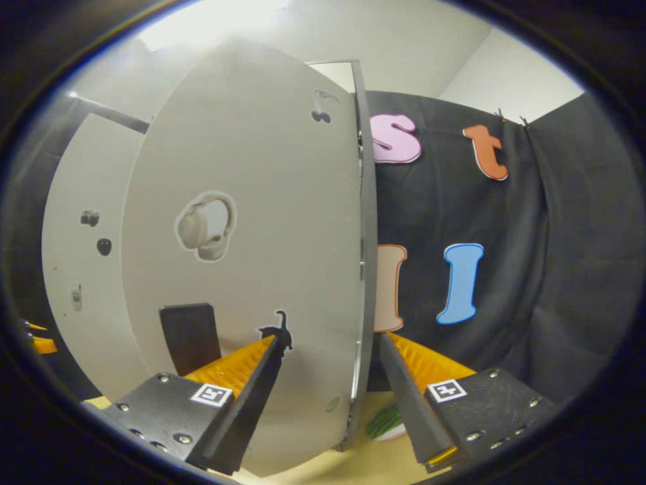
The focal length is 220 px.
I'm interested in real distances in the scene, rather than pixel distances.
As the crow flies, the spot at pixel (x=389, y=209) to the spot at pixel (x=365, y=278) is 41.4 centimeters.
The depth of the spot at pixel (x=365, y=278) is 26.8 centimeters.
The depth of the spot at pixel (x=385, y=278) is 61.1 centimeters.
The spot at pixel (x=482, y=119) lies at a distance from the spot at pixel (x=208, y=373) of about 111.0 centimeters.
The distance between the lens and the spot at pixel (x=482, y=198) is 57.6 centimeters.
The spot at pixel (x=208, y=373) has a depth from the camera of 7.9 centimeters.
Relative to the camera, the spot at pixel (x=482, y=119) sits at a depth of 57.9 centimeters.
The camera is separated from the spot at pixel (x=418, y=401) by 6.0 centimeters.
